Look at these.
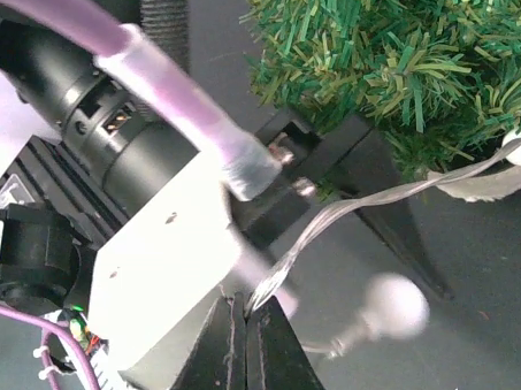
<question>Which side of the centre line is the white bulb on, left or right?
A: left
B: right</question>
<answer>B</answer>
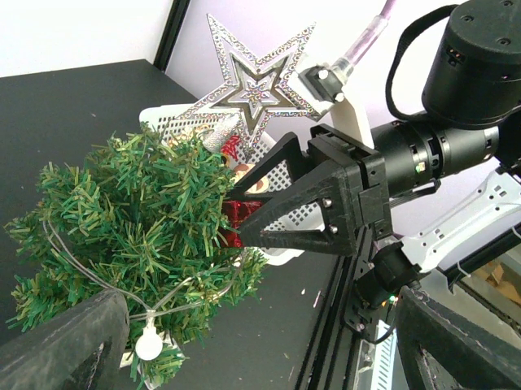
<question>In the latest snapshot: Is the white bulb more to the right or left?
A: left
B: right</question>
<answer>A</answer>
